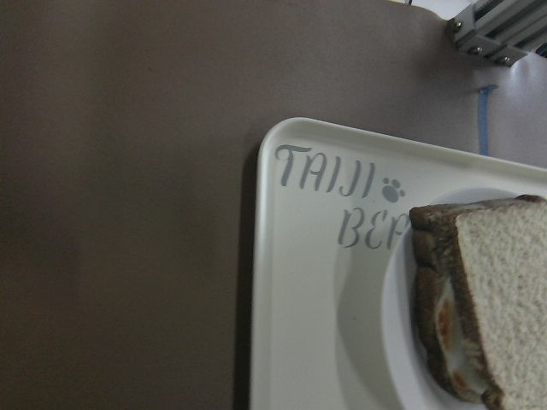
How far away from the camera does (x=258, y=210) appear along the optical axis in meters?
0.258

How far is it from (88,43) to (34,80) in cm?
4.0

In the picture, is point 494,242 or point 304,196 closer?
point 494,242

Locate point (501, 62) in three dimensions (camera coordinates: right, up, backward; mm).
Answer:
(211, 134, -367)

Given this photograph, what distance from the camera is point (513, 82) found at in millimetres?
373

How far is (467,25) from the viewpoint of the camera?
13.49 inches

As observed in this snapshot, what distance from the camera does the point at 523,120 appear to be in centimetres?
36.7

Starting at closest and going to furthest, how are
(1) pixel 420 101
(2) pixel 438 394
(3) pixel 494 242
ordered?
1. (3) pixel 494 242
2. (2) pixel 438 394
3. (1) pixel 420 101

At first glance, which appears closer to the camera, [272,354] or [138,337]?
[138,337]

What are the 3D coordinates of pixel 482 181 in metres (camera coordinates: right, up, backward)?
(0.176, 0.022, -0.335)

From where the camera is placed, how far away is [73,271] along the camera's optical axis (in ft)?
0.730

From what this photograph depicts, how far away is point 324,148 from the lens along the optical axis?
29.0cm

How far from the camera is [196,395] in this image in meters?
0.229

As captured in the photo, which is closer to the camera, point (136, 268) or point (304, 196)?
point (136, 268)

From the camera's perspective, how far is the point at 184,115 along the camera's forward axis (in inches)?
10.21

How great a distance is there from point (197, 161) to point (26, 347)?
0.139 m

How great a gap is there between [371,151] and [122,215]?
0.184m

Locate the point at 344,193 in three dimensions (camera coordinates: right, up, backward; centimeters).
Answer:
(5.1, 1.0, -28.9)

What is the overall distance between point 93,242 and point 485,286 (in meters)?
0.224

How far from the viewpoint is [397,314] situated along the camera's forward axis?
0.264m

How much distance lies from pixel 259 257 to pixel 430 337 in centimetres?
12.0

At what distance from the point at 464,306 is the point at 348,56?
0.663ft

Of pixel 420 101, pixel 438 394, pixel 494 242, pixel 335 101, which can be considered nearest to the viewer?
pixel 494 242
